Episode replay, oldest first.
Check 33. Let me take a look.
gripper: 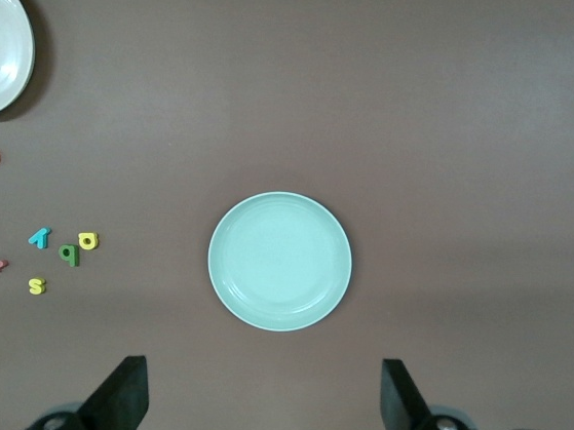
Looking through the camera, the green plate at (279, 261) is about 57 centimeters away.
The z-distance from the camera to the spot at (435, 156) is 53 centimeters.
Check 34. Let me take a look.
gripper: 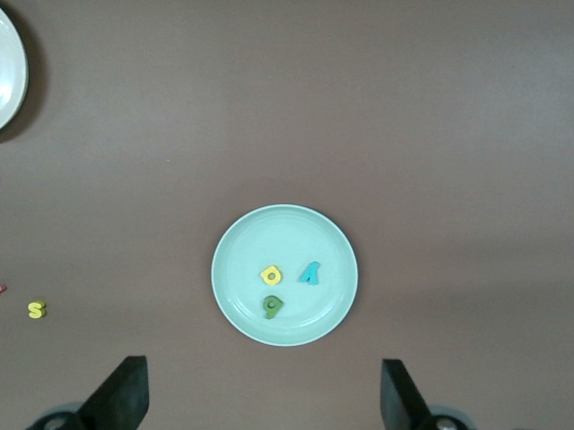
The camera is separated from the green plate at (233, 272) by 56 centimeters.
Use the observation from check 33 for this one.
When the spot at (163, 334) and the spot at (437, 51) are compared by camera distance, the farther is the spot at (163, 334).
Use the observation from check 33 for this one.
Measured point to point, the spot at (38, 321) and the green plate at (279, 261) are 39 centimeters apart.
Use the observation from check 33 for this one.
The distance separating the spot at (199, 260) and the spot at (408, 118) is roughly 35 centimeters.
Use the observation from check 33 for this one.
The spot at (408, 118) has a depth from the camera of 53 centimeters.
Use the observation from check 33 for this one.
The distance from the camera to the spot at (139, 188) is 57 centimeters.
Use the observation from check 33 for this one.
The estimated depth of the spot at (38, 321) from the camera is 62 centimeters.
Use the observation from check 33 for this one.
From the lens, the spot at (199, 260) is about 58 centimeters away.
